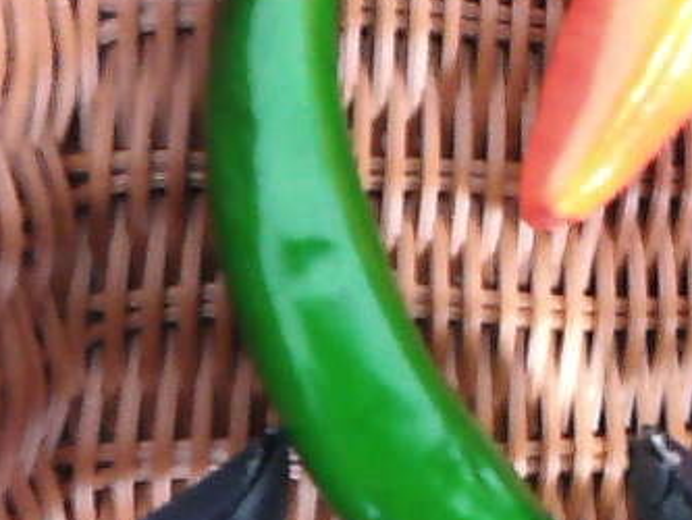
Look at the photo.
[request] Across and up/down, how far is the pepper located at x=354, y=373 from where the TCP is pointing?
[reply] Left: 1.3 cm, up: 1.8 cm
